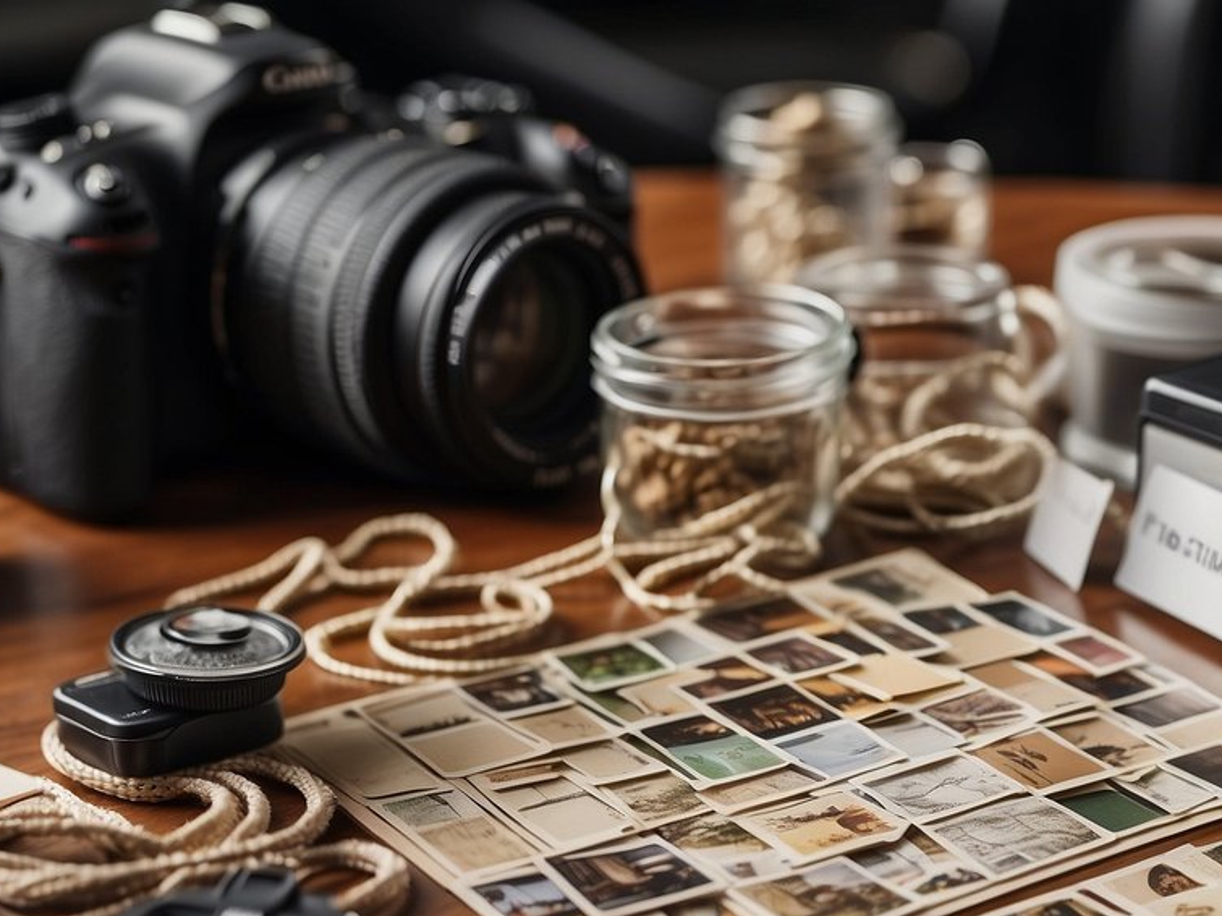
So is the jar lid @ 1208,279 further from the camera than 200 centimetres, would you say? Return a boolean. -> false
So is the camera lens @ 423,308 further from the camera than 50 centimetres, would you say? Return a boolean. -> true
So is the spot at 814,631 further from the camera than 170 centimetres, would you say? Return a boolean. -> false
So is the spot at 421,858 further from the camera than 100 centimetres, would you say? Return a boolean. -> false
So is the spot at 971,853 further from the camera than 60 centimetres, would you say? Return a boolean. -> true
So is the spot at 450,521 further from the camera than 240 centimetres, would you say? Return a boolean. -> false
